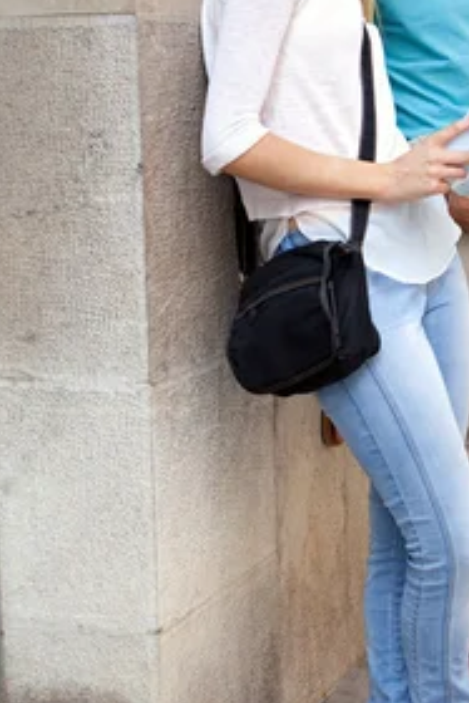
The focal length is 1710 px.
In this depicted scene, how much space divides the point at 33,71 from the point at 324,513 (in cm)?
141

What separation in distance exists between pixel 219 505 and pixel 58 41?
99cm

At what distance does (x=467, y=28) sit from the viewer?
3.54 m

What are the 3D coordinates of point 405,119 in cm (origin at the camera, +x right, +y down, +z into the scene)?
(35, -48, 349)

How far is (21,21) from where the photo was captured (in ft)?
10.4

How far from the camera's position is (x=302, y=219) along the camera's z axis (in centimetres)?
301

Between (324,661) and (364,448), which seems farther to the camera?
(324,661)

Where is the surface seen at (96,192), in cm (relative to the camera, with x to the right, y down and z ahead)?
(-25, -29, 314)

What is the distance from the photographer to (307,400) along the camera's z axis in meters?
3.93

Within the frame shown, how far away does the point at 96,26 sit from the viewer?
10.1ft

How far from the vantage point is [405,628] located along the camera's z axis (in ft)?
10.7

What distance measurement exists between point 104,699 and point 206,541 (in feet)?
1.18

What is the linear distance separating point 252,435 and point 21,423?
54 cm

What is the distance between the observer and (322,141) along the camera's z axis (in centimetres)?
296

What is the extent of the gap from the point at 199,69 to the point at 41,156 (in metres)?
0.36

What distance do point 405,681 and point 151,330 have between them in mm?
857

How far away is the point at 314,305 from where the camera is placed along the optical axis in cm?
289

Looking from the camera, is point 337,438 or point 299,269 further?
point 337,438

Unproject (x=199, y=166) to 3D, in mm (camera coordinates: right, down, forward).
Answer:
(-68, -356, 3293)

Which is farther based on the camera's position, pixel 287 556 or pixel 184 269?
pixel 287 556

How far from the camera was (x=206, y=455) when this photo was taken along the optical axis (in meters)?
3.41
